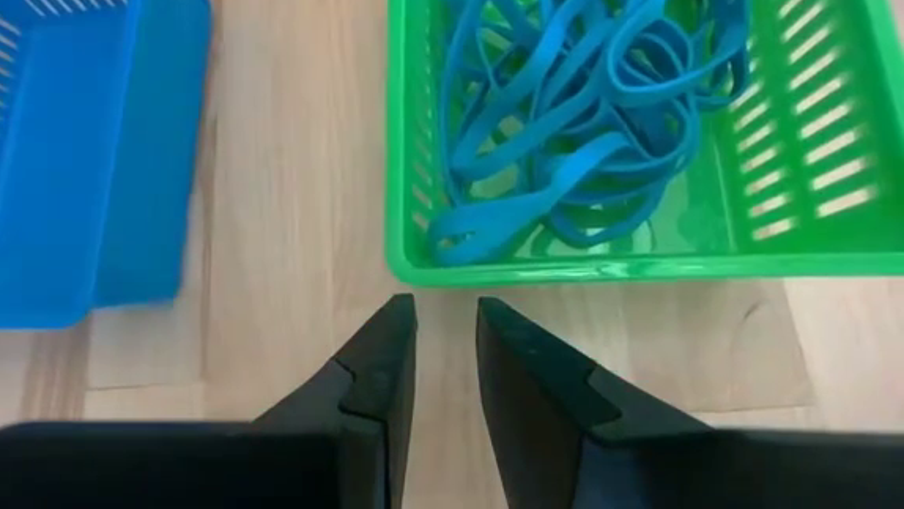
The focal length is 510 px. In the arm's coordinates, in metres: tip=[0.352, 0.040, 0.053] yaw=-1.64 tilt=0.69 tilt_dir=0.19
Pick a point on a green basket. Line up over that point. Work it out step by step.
Green basket: at (783, 207)
Going straight down, the gripper lands at: (474, 338)
Error right in the image: about 0.086 m
Error up in the image: about 0.031 m
Image right, in the arm's axes = (cos(yaw), sin(yaw)) = (cos(-1.64), sin(-1.64)) = (-0.069, -0.998)
Image up, in the arm's axes = (-sin(yaw), cos(yaw)) = (0.998, -0.069)
Move = error right * image right + error up * image up = 0.086 * (-0.069, -0.998) + 0.031 * (0.998, -0.069) = (0.025, -0.088) m
Target = tip + move = (0.352, 0.040) + (0.025, -0.088) = (0.377, -0.048) m
Length of the move = sqrt(0.025^2 + (-0.088)^2) = 0.091 m
Lined up before moving (within 0.02 m)? 0.091 >= 0.02, so no
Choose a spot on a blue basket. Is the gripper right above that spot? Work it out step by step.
Blue basket: at (55, 29)
Going straight down, the gripper lands at: (474, 338)
Error right in the image: about -0.178 m
Error up in the image: about 0.136 m
Image right, in the arm's axes = (cos(yaw), sin(yaw)) = (cos(-1.64), sin(-1.64)) = (-0.069, -0.998)
Image up, in the arm's axes = (-sin(yaw), cos(yaw)) = (0.998, -0.069)
Move = error right * image right + error up * image up = -0.178 * (-0.069, -0.998) + 0.136 * (0.998, -0.069) = (0.148, 0.168) m
Target = tip + move = (0.352, 0.040) + (0.148, 0.168) = (0.500, 0.208) m
Length of the move = sqrt(0.148^2 + 0.168^2) = 0.224 m
Lined up (within 0.02 m)? 0.224 >= 0.02, so no
